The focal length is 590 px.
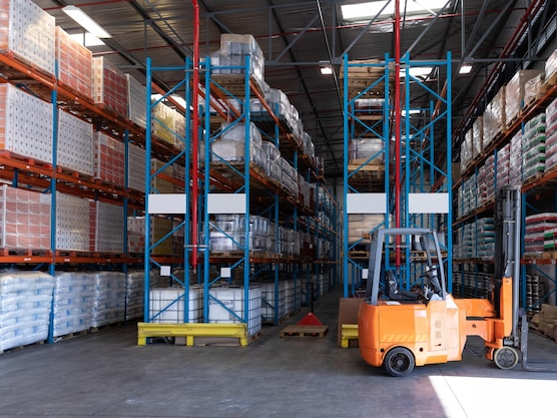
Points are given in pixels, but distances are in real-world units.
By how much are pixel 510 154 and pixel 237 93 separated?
6.36m

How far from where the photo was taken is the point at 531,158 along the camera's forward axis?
457 inches

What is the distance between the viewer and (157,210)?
34.4 ft

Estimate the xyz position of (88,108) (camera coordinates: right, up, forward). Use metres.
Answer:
(-3.72, 1.97, 11.72)

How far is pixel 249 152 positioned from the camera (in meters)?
10.8

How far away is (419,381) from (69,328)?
668cm

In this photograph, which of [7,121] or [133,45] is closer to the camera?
[7,121]

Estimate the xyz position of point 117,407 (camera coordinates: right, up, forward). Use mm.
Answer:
(-1614, -1992, 5993)

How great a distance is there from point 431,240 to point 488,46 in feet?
41.2

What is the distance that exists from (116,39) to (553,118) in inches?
464

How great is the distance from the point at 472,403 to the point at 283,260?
27.6 ft

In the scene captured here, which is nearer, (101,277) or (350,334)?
(350,334)

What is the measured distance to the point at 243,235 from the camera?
1147 centimetres

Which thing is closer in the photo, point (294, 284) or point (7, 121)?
point (7, 121)

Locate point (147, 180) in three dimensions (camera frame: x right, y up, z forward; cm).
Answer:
(-230, 49, 1048)

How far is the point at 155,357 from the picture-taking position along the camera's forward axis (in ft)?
29.6

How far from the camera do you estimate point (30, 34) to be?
972cm

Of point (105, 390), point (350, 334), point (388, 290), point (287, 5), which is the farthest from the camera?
point (287, 5)

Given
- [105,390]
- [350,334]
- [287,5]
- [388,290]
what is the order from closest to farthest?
[105,390], [388,290], [350,334], [287,5]

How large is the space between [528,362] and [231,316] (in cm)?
481

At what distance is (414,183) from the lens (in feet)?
54.3

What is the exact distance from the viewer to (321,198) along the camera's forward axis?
2437 cm

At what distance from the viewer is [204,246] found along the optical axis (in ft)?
33.8
